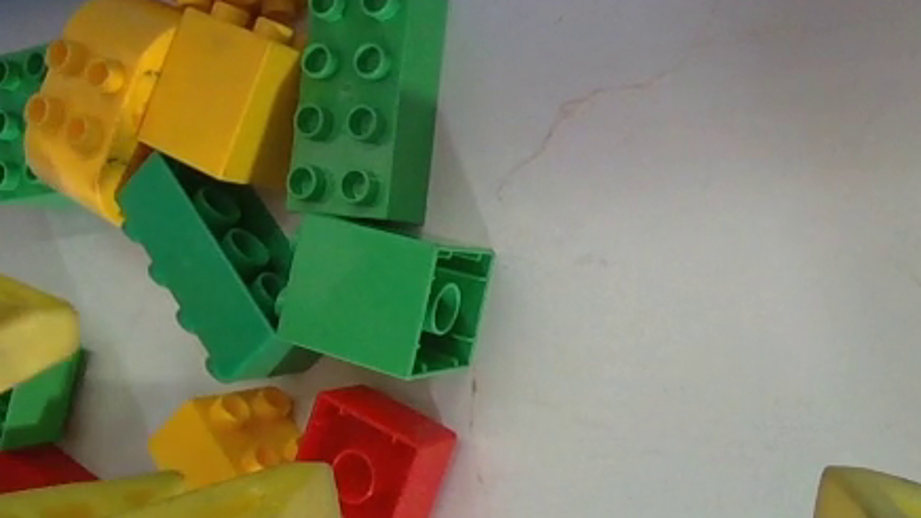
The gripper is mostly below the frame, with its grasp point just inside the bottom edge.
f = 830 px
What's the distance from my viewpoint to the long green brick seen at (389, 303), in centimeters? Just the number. 19.1
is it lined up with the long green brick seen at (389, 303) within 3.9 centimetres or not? no
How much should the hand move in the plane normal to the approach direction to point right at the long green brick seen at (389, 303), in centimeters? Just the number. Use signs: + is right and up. [-4.3, -3.3]
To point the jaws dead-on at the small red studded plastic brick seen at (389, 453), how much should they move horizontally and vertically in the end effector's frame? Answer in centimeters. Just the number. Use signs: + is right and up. [-4.4, -6.8]
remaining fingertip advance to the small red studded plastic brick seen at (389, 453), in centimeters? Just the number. 8.1
